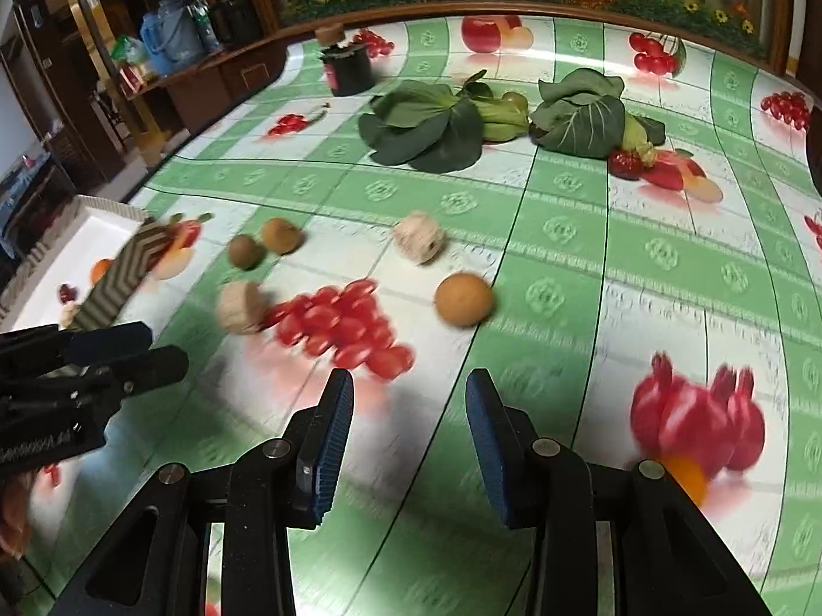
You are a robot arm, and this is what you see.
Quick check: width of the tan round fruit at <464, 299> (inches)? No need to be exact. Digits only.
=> 1
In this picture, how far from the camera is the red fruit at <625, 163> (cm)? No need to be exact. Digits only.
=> 21
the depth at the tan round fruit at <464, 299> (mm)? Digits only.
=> 158
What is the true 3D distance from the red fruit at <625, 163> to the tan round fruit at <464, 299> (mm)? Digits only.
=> 175
